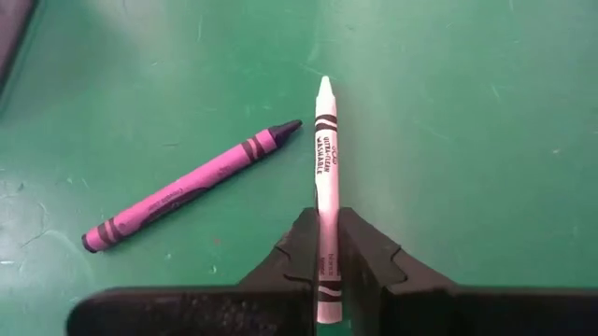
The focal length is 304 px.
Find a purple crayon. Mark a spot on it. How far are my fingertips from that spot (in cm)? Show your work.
Where the fingertips would meet: at (329, 223), depth: about 11.0 cm
Purple crayon: at (187, 187), depth: about 11.0 cm
Forward = object depth - fingertip depth = 11.0 - 11.0 = 0.0 cm
Right of the fingertips: about -5.2 cm
Down from the fingertips: about -1.3 cm
Total distance = sqrt(forward^2 + right^2 + down^2) = sqrt(0.0^2 + (-5.2)^2 + (-1.3)^2) = 5.4 cm
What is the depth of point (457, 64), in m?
0.12
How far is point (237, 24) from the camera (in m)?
0.14
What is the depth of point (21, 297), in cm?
10.8
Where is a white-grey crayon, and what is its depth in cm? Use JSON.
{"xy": [325, 159], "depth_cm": 10.8}
